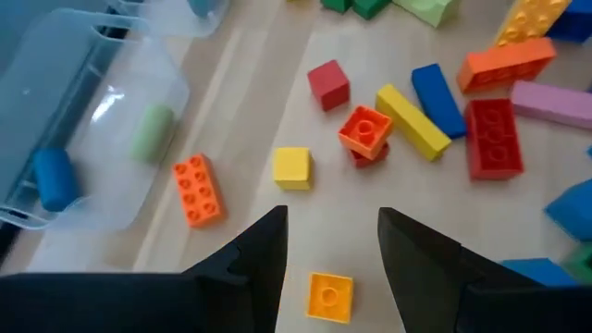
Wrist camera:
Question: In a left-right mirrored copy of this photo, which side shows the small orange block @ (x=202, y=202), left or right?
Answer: Right

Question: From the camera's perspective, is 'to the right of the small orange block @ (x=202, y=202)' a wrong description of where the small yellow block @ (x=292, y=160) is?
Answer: No

